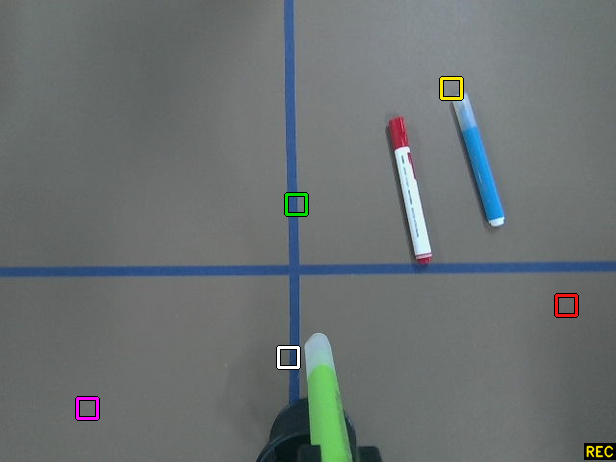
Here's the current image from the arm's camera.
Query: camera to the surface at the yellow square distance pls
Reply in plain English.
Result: About 45.5 cm from the camera.
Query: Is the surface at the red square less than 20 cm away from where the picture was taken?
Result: no
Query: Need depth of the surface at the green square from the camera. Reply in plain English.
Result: Estimated at 45.2 cm.
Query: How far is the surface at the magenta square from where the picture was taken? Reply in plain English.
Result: Estimated at 44.4 cm.
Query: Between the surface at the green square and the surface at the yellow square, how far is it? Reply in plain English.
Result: The distance is about 19.8 cm.
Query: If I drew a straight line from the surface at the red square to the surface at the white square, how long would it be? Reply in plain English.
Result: ~27.5 cm
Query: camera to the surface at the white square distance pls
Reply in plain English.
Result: Its depth is about 43.9 cm.
